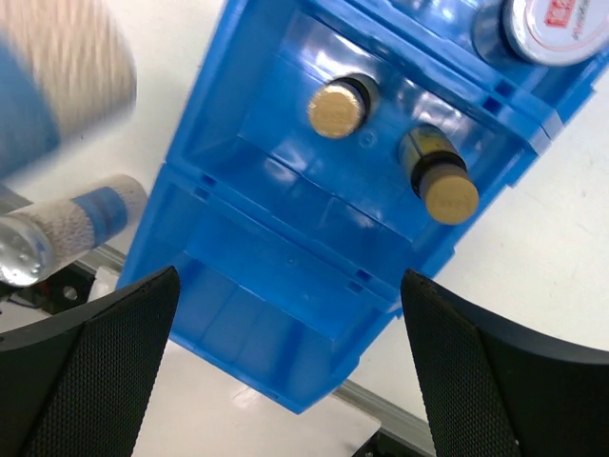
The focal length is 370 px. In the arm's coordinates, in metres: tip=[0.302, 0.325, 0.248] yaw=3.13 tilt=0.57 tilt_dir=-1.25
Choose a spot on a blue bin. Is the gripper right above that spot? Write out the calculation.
Blue bin: pixel (290, 228)
Spot straight below the gripper: (348, 172)
Error right in the picture ~ -0.030 m
Error up in the picture ~ -0.024 m
Picture right, in the arm's axes = (cos(yaw), sin(yaw)) = (cos(3.13), sin(3.13)) = (-1.000, 0.012)
Picture up, in the arm's axes = (-sin(yaw), cos(yaw)) = (-0.012, -1.000)
Move = error right * picture right + error up * picture up = -0.030 * (-1.000, 0.012) + (-0.024) * (-0.012, -1.000) = (0.030, 0.024) m
Goal = tip + move = (0.302, 0.325) + (0.030, 0.024) = (0.332, 0.349) m
Distance to move = sqrt(0.030**2 + 0.024**2) = 0.038 m
Lined up (within 0.02 m)? 0.038 >= 0.02, so no
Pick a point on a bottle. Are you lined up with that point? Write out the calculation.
Bottle: pixel (48, 235)
Spot straight below the gripper: (348, 172)
Error right in the picture ~ -0.222 m
Error up in the picture ~ -0.036 m
Picture right, in the arm's axes = (cos(yaw), sin(yaw)) = (cos(3.13), sin(3.13)) = (-1.000, 0.012)
Picture up, in the arm's axes = (-sin(yaw), cos(yaw)) = (-0.012, -1.000)
Move = error right * picture right + error up * picture up = -0.222 * (-1.000, 0.012) + (-0.036) * (-0.012, -1.000) = (0.222, 0.033) m
Goal = tip + move = (0.302, 0.325) + (0.222, 0.033) = (0.524, 0.358) m
Distance to move = sqrt(0.222**2 + 0.033**2) = 0.224 m
Lined up (within 0.02 m)? 0.224 >= 0.02, so no
